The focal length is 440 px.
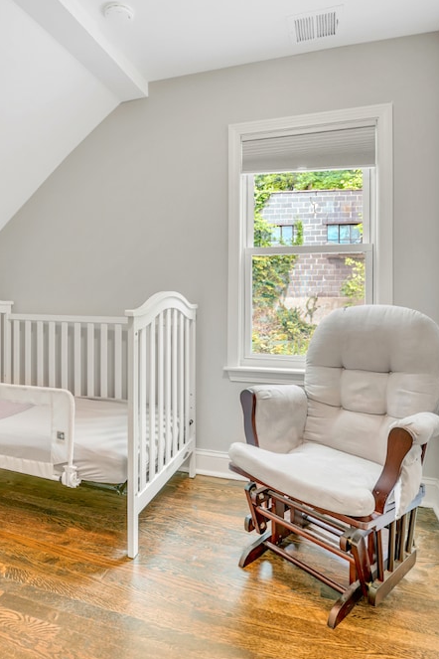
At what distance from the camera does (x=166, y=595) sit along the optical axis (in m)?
1.57

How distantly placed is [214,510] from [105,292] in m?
1.47

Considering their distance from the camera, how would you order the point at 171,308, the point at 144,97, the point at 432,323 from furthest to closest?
the point at 144,97 → the point at 171,308 → the point at 432,323

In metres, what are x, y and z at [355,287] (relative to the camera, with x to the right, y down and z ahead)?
(0.75, -0.24, 2.53)

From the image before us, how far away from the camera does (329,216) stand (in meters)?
2.53

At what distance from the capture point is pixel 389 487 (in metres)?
1.48

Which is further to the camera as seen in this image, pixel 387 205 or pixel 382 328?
pixel 387 205

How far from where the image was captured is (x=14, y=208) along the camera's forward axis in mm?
2909

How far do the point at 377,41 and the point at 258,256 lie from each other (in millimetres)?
1281

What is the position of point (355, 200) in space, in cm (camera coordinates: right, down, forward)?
(75, -73, 250)

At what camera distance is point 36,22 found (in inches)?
76.0

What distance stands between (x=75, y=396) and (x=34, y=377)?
432mm

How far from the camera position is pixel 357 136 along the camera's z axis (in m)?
2.42

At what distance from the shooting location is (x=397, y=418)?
6.09 feet

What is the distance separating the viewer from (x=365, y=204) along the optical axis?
8.16 feet

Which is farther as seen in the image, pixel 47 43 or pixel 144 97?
pixel 144 97

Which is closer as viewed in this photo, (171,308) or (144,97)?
(171,308)

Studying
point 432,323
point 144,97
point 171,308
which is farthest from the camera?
point 144,97

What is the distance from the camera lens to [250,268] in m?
2.65

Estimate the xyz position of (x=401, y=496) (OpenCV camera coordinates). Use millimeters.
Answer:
(608, 561, 1554)

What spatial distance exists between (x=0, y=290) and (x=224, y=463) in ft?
6.52

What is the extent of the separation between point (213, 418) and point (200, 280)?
841mm

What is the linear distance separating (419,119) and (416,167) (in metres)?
0.24
